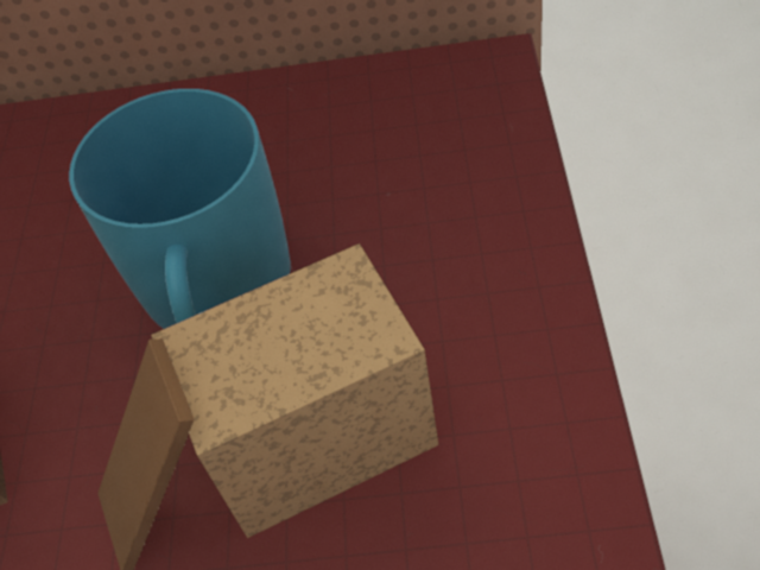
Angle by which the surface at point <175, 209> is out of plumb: 4°
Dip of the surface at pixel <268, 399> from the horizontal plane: 0°
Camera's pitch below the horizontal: 52°
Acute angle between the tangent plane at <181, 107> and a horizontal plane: 90°
